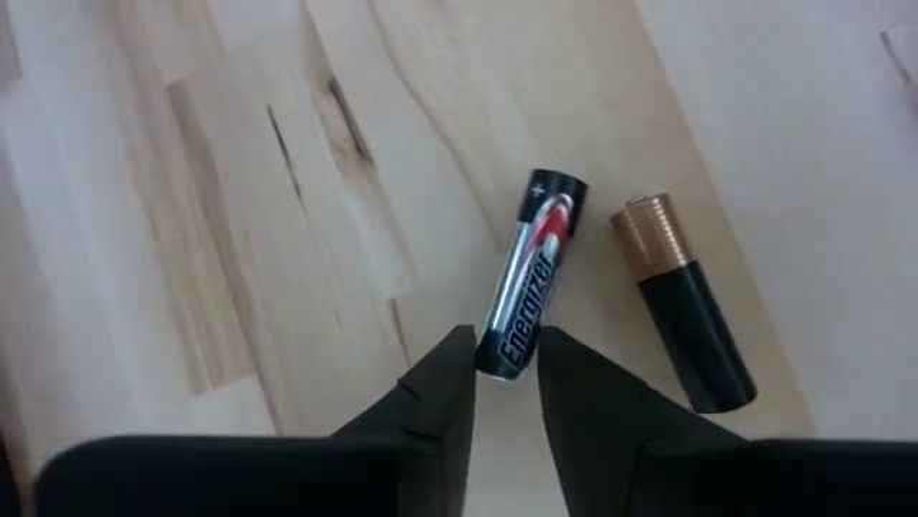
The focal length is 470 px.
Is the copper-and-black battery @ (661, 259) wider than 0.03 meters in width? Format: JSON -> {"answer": false}
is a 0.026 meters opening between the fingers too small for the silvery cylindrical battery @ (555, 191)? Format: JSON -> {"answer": false}
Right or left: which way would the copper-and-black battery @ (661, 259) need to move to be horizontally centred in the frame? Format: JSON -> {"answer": "left"}
